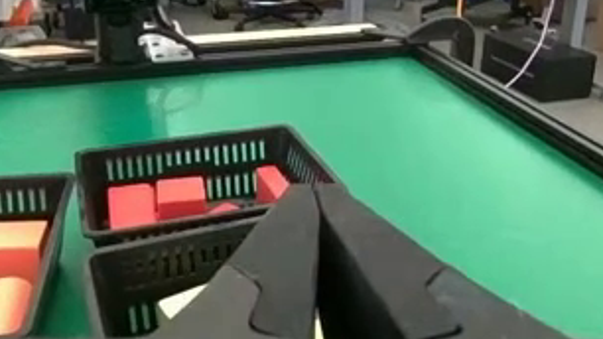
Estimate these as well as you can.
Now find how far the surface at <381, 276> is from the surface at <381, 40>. 30.7 in
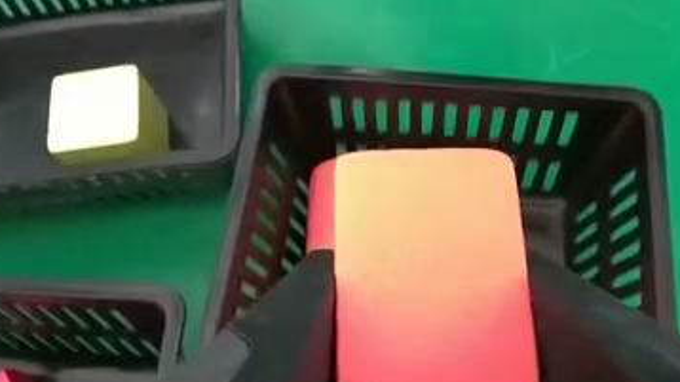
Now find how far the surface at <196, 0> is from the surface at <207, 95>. 1.7 in
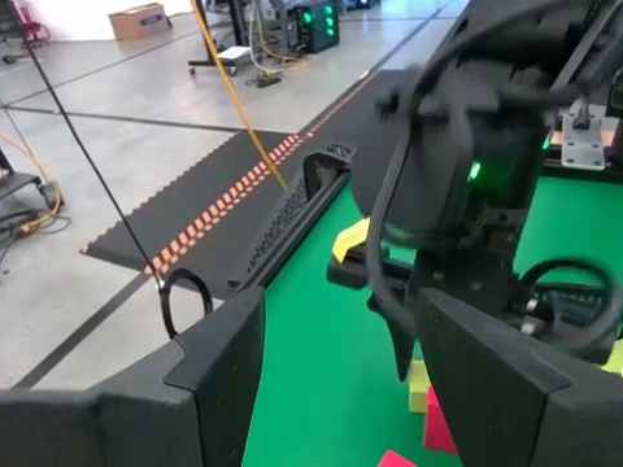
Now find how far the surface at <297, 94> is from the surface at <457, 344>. 141.6 in
